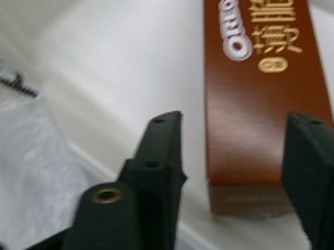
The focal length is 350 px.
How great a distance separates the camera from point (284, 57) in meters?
0.157

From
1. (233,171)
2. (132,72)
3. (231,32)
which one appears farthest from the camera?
(132,72)

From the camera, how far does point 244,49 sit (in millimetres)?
162

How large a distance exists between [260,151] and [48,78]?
152mm

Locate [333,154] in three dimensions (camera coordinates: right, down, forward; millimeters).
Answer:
(37, 7, 74)

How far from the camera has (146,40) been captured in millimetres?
236

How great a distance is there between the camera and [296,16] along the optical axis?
16.8cm

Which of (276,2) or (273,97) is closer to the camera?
(273,97)

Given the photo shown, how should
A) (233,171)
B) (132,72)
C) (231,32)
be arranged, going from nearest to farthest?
(233,171) < (231,32) < (132,72)

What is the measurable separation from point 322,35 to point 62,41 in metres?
0.175

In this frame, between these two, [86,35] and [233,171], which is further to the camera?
[86,35]

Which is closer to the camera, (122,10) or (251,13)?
(251,13)

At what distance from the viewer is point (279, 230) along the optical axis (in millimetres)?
168

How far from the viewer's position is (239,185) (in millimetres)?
134

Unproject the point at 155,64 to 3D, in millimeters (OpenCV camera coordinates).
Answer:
(-7, -40, 226)

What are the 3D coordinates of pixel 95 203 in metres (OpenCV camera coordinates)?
(-0.014, 0.015, 0.069)

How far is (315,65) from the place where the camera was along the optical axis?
0.501 feet

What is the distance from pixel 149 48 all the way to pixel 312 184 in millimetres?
174

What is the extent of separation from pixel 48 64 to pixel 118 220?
0.638 ft

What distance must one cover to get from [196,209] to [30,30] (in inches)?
6.55

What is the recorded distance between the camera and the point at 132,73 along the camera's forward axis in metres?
0.225

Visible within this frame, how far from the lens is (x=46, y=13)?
0.249 meters

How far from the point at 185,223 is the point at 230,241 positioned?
2.4 cm
